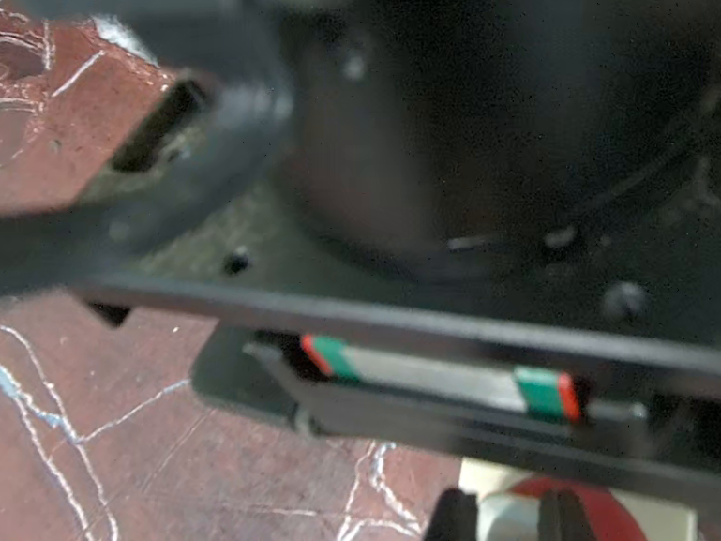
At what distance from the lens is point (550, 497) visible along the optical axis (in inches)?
3.60

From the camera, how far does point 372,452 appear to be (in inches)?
6.79

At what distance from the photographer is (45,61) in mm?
249

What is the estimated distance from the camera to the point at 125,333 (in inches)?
8.25

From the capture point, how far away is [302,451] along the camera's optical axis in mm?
181

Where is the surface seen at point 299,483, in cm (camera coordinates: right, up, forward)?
(-1.3, -4.9, 17.9)

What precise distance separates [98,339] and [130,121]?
0.07 m

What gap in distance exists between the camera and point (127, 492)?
0.650ft

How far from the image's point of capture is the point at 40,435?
213mm

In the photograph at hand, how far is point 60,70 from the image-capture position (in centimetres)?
24.5

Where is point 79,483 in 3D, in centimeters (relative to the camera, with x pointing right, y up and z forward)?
(-7.2, -5.1, 20.5)

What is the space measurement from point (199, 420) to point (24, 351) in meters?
0.06

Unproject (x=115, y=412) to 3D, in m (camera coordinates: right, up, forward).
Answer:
(-0.064, -0.034, 0.205)

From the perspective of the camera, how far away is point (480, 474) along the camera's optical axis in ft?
0.39
